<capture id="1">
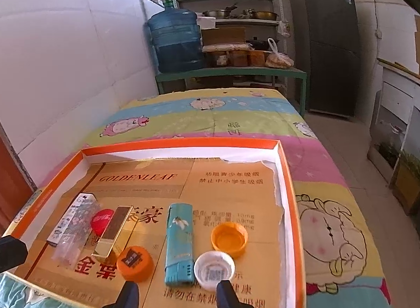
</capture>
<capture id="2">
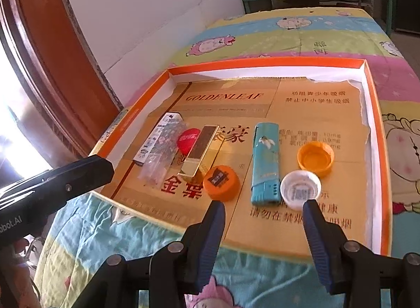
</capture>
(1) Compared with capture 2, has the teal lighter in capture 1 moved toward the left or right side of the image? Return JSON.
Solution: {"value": "left"}
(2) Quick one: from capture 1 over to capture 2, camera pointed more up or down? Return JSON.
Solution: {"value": "down"}
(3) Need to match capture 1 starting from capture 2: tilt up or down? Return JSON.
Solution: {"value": "up"}
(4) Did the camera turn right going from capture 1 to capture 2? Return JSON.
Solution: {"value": "no"}
